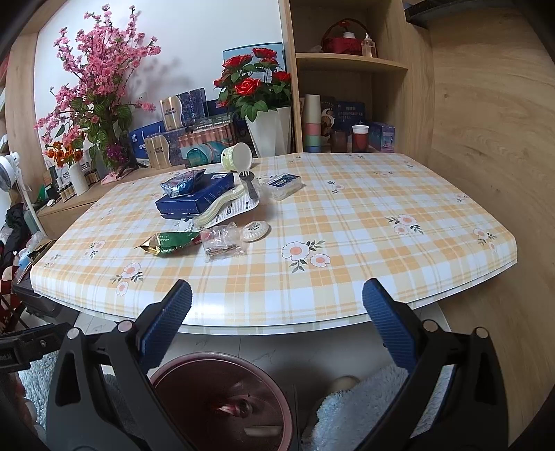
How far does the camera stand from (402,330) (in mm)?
64

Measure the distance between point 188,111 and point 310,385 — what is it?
1134mm

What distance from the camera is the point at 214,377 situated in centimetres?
34.4

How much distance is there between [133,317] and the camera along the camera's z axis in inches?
8.96

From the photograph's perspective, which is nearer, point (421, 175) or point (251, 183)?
point (251, 183)

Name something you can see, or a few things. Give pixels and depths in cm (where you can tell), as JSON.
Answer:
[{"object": "white round disc", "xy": [255, 231], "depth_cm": 32.8}, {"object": "fork", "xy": [250, 186], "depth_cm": 37.6}, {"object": "paper cup", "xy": [238, 156], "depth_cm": 56.4}, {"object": "bin", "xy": [284, 416]}, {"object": "small clear box", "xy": [284, 182]}]

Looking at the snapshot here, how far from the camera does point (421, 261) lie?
0.250 metres

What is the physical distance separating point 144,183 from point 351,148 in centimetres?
79.0

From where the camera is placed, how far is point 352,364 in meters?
0.536

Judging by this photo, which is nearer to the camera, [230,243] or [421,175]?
[230,243]

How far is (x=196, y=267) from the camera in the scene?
28.5 centimetres

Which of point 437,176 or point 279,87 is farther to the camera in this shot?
point 279,87

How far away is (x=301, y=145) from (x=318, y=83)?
43.7 cm

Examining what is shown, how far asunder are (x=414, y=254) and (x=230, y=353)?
2.109 ft

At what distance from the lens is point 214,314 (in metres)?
0.229

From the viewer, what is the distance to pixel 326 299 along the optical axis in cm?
23.1

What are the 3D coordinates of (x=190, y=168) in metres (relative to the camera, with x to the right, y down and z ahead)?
(-0.316, -0.195, 0.707)

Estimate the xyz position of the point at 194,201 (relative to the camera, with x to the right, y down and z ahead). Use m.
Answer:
(-0.148, -0.037, 0.354)
